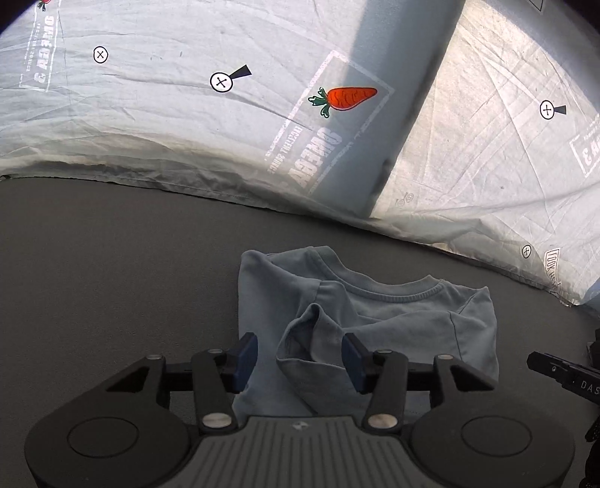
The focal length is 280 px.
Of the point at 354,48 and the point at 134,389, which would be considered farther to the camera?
the point at 354,48

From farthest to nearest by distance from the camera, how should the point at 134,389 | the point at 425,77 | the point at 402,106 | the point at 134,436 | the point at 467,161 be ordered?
the point at 467,161 → the point at 402,106 → the point at 425,77 → the point at 134,389 → the point at 134,436

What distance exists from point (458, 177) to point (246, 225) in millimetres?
286

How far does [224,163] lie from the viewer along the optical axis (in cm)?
35.1

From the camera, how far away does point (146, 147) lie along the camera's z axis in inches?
13.07

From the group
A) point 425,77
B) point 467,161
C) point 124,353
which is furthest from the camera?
point 467,161

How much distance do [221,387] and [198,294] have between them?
7.49 inches

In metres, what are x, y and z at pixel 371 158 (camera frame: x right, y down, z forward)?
(0.089, -0.141, 0.314)

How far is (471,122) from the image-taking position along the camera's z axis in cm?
25.3

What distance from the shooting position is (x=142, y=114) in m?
0.294

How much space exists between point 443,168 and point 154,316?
1.211 ft

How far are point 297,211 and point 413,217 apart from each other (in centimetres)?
16.8

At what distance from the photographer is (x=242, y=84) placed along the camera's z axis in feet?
0.855

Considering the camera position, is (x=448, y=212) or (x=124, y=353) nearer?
(x=124, y=353)

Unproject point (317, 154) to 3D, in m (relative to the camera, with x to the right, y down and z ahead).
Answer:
(0.024, -0.150, 0.328)

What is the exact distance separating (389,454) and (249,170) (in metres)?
0.363

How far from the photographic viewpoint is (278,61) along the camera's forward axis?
236 mm

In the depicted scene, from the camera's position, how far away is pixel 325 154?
0.325 m

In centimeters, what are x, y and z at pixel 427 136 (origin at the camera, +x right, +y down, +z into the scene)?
(15.3, -16.4, 27.8)

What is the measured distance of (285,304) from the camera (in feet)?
0.755

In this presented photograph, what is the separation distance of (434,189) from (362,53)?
0.200 meters

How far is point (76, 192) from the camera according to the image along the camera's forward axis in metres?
0.300

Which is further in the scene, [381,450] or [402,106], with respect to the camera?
[402,106]
